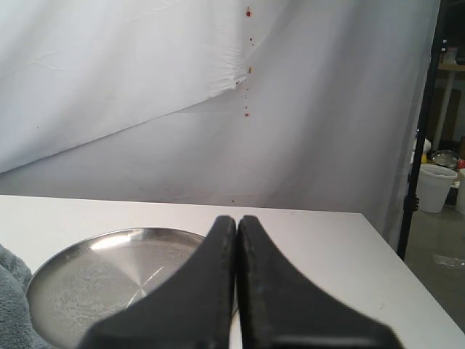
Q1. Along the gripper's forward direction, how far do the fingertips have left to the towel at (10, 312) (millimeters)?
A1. 150 millimeters.

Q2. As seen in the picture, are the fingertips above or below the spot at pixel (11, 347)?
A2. Above.

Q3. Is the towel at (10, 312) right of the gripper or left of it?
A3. Left.

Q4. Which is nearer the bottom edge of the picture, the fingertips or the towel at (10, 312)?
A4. The towel at (10, 312).

